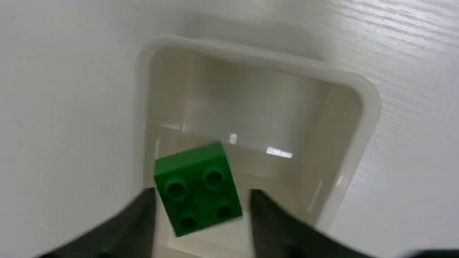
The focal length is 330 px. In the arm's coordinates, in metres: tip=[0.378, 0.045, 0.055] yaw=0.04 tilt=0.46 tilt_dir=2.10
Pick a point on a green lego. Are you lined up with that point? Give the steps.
Green lego: at (194, 181)
Going straight down, the gripper lands at: (202, 195)
Error right in the image ≈ -0.002 m
Error up in the image ≈ 0.012 m
Image right, in the arm's axes = (cos(yaw), sin(yaw)) = (cos(0.04), sin(0.04)) = (0.999, 0.040)
Image up, in the arm's axes = (-sin(yaw), cos(yaw)) = (-0.040, 0.999)
Move = error right × image right + error up × image up = -0.002 × (0.999, 0.040) + 0.012 × (-0.040, 0.999) = (-0.002, 0.012) m
Goal = tip + move = (0.378, 0.045) + (-0.002, 0.012) = (0.376, 0.057) m
Length of the move = √((-0.002)² + 0.012²) = 0.012 m
Lined up (within 0.02 m)? 0.012 < 0.02, so yes
